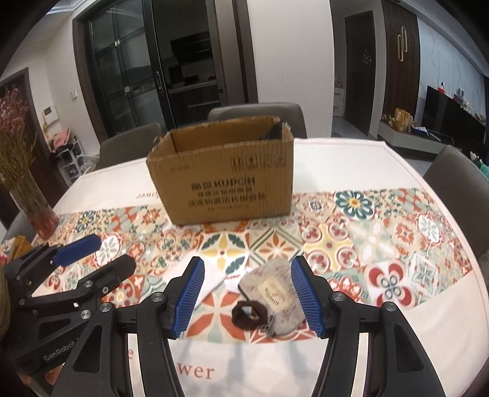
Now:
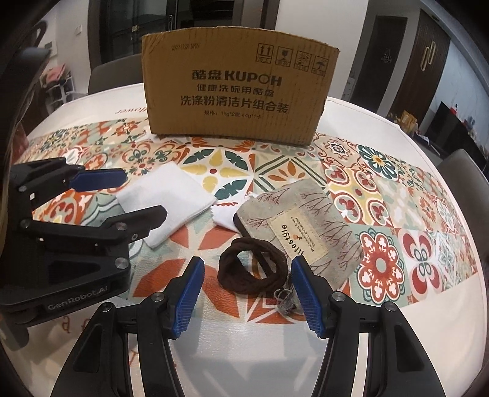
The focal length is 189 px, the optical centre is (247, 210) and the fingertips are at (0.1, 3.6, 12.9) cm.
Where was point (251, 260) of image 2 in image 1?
[250, 309]
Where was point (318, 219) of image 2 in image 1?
[286, 282]
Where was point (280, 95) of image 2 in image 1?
[257, 188]
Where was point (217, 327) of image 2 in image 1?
[233, 347]
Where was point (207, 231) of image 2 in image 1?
[223, 295]
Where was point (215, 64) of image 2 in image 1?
[204, 178]
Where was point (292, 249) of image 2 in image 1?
[272, 302]
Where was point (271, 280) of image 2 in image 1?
[261, 319]
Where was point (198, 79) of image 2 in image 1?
[196, 189]
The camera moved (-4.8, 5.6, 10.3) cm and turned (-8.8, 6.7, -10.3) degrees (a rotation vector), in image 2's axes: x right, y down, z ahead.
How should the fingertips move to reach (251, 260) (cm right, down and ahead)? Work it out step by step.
Match in image 1: (250, 309)
Lens distortion: significant, but it mostly cancels in the depth
Corrected for the turn = (250, 309) rotated by (8.8, -6.7, 10.3) degrees = (214, 272)
Shift in x = 214 - 251 = -37 px
Pixels from centre = 214 - 247 = -33 px
Depth = (focal length × move right - pixels from centre × move ahead) / shift = (189 × (-4.8) - (-33) × 10.3) / (-37) = (-907.2 - (-339.9)) / (-37) = -567.3 / (-37) = 15.3 cm
Right of the camera ≈ 0.4 cm
Down from the camera ≈ 4.2 cm
From the fingertips = (right, down, depth) - fingertips = (0.4, 4.2, 15.3) - (0.1, 3.6, 12.9) = (0.3, 0.6, 2.4) cm
Between the fingers? no
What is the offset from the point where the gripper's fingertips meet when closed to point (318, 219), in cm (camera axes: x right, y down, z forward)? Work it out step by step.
Match in image 1: (286, 282)
Lens distortion: small
Corrected for the turn = (286, 282) rotated by (8.8, -6.7, 10.3) degrees = (252, 253)
Shift in x = 252 - 318 = -66 px
Pixels from centre = 252 - 247 = 5 px
Depth = (focal length × move right - pixels from centre × move ahead) / shift = (189 × (-4.8) - 5 × 10.3) / (-66) = (-907.2 - 51.5) / (-66) = -958.7 / (-66) = 14.5 cm
Right of the camera ≈ 5.7 cm
Down from the camera ≈ 0.7 cm
From the fingertips = (right, down, depth) - fingertips = (5.7, 0.7, 14.5) - (0.1, 3.6, 12.9) = (5.6, -2.9, 1.6) cm
Between the fingers? no
